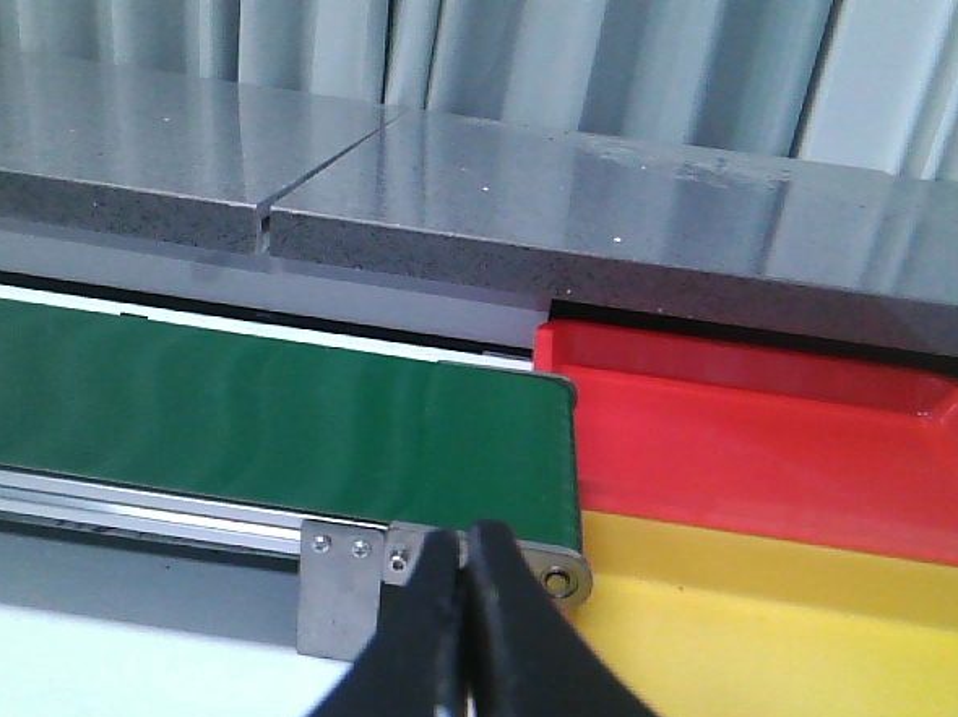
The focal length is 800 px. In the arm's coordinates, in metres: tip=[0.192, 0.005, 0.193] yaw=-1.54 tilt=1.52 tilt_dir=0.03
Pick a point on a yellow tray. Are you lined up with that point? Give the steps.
Yellow tray: at (801, 661)
Going straight down, the gripper lands: below the picture
Gap right in the picture ≈ 0.165 m
Gap up in the picture ≈ 0.187 m
Picture right, in the arm's axes = (cos(yaw), sin(yaw)) = (cos(-1.54), sin(-1.54)) = (0.031, -1.000)
Picture up, in the arm's axes = (-sin(yaw), cos(yaw)) = (1.000, 0.031)
Move = gap right × picture right + gap up × picture up = 0.165 × (0.031, -1.000) + 0.187 × (1.000, 0.031) = (0.192, -0.159) m
Target = tip + move = (0.192, 0.005) + (0.192, -0.159) = (0.384, -0.154) m
Distance to move = √(0.192² + (-0.159)²) = 0.249 m
Lined up (within 0.02 m)? 0.249 ≥ 0.02, so no
